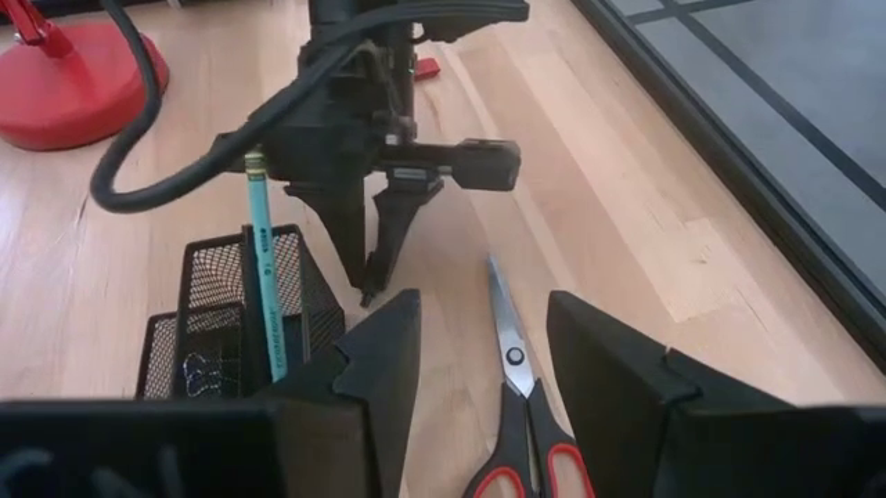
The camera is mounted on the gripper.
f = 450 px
Quick one: lateral offset from the jaws to the scissors at <512, 374>? No need to be exact.
3 cm right
vertical offset of the scissors at <512, 374> from the tool axis in the end effector's frame? No need to be exact.
11 cm down
How far in front of the tool tip does the scissors at <512, 374> sit along the gripper's axis, ignoring sideways offset? No need to be exact.
13 cm
